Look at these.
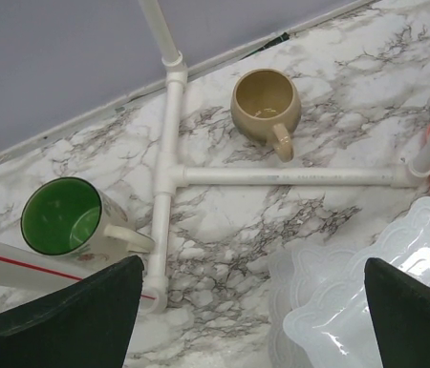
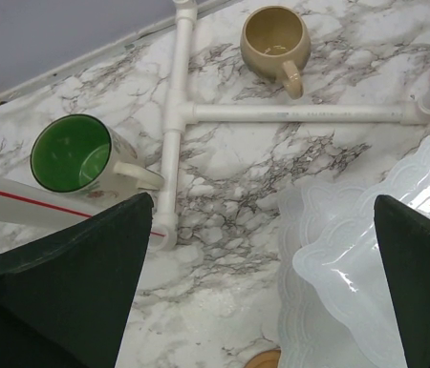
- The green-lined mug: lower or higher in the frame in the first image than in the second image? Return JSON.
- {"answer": "lower"}
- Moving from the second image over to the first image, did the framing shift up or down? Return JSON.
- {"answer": "up"}
